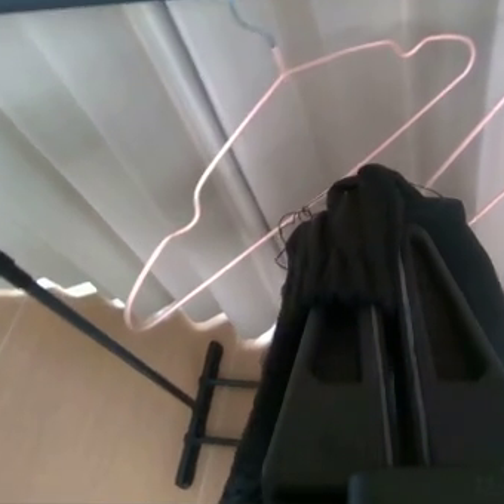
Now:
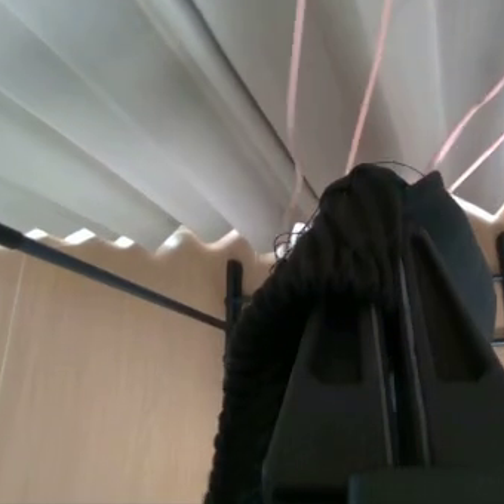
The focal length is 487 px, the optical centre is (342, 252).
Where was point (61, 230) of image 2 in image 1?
[67, 281]
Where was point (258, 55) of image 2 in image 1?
[265, 165]
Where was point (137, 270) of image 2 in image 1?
[125, 334]
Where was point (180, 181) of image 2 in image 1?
[181, 259]
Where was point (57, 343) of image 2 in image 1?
[28, 395]
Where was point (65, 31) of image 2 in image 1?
[114, 124]
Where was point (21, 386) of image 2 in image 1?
out of view
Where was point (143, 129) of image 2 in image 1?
[158, 209]
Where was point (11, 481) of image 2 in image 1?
out of view
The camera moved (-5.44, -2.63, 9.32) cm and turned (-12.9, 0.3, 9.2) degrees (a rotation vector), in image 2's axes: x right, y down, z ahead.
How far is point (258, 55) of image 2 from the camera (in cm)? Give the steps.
Same point in image 1: (265, 165)
Lens distortion: small
Without the rotation = (265, 165) rotated by (12.9, -0.3, -9.2) degrees = (234, 60)
Parallax in x = 234 − 258 = -24 px
Pixels from centre = 234 − 342 = -108 px
Depth = (focal length × move right − pixels from centre × move ahead) ÷ parallax = (487 × (-5.44) − (-108) × 9.32) ÷ (-24) = (-2649.28 − (-1006.56)) ÷ (-24) = -1642.72 ÷ (-24) = 68.4 cm
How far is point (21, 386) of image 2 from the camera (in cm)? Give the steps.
Same point in image 1: out of view, so can't triangulate
Depth ≈ 146.4 cm
